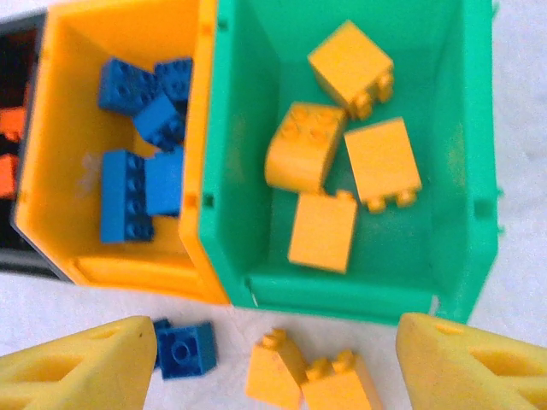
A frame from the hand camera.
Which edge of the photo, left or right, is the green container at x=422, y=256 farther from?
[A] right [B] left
B
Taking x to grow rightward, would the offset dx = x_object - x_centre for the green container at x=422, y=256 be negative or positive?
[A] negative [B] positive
B
